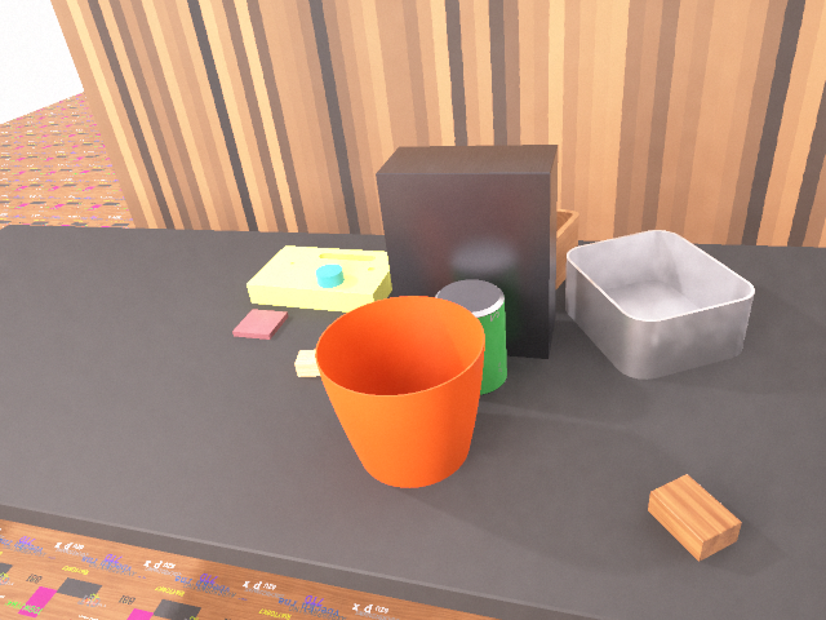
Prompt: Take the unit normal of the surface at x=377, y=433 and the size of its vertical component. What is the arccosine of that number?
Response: Approximately 81°

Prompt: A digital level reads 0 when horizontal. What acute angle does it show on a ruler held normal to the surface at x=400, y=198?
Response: Approximately 0°

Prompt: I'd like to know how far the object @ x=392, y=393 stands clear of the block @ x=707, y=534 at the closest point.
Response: Approximately 16.2 centimetres

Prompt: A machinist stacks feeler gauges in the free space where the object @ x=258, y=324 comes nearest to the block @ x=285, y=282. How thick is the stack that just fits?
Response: Approximately 2.4 centimetres

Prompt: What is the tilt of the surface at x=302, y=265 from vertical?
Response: Approximately 90°

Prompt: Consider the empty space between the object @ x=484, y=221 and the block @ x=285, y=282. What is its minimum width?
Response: Approximately 5.5 centimetres

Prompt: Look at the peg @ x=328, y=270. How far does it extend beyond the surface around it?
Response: Approximately 1.8 centimetres

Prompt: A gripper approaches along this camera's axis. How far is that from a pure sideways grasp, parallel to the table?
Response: Approximately 32°

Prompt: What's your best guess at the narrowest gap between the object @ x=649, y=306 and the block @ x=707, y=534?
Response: Approximately 15.7 centimetres

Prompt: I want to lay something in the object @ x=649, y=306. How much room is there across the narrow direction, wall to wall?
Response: Approximately 14.5 centimetres

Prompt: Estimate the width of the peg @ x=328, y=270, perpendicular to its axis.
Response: Approximately 3.7 centimetres

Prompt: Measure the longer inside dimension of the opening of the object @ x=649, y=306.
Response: Approximately 17.7 centimetres

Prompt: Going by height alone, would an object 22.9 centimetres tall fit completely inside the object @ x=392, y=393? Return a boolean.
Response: False

